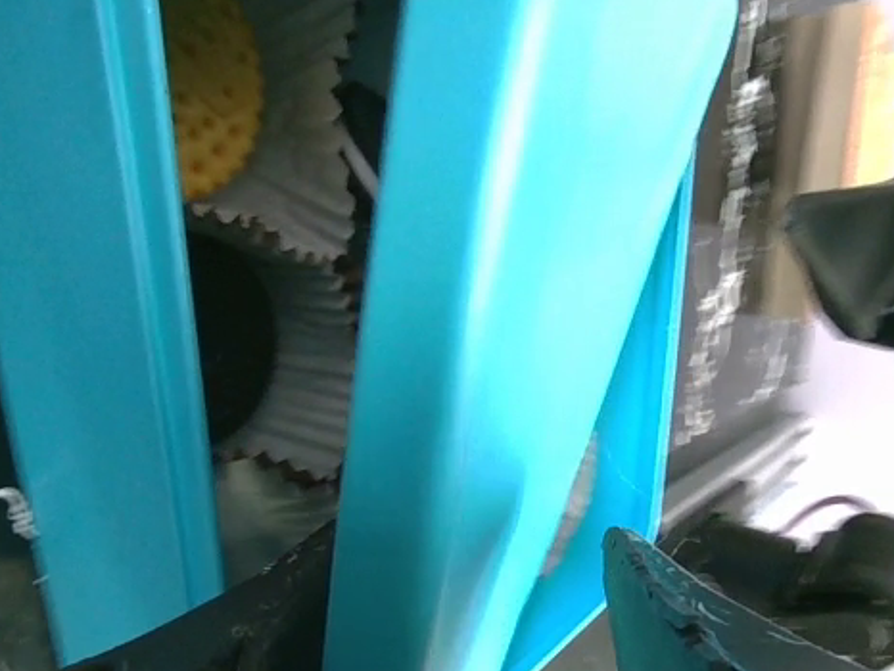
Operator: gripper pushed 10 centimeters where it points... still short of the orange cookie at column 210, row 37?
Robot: No.
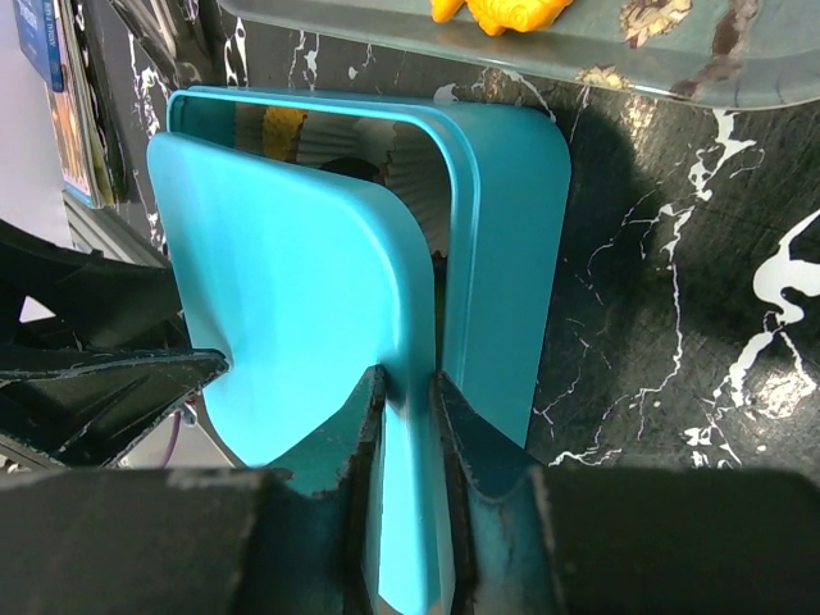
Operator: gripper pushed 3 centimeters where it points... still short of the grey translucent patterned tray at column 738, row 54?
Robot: Yes.
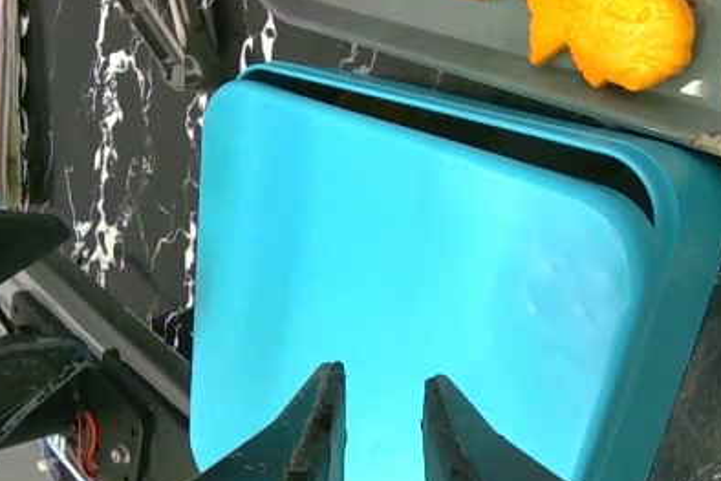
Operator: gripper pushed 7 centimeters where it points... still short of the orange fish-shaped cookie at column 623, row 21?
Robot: Yes.
